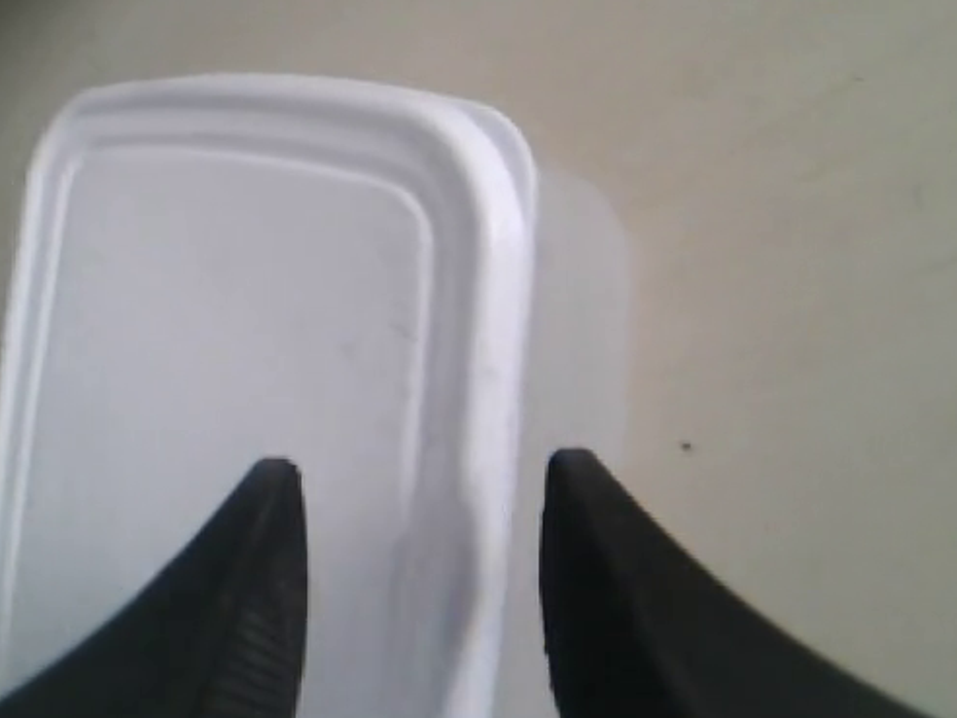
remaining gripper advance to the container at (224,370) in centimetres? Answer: 6.2 centimeters.
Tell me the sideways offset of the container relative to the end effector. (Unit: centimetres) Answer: 3.7 centimeters left.
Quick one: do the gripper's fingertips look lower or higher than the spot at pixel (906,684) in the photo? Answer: Higher.
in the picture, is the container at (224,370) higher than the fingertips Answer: Yes.
